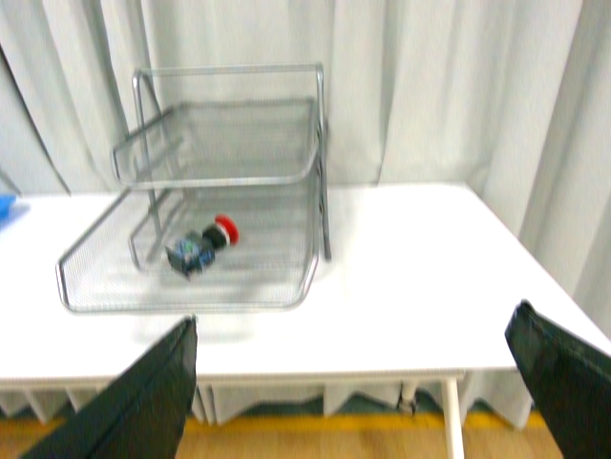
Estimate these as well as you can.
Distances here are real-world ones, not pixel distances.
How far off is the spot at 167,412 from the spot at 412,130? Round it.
72 centimeters.
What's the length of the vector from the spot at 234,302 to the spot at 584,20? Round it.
69 centimeters.
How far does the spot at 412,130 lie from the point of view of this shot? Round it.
72 centimeters.
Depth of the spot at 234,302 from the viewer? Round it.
50 centimeters.
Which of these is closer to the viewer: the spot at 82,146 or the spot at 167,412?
The spot at 167,412.
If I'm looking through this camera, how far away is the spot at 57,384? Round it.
43 centimeters.
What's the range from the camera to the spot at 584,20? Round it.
59 centimeters.
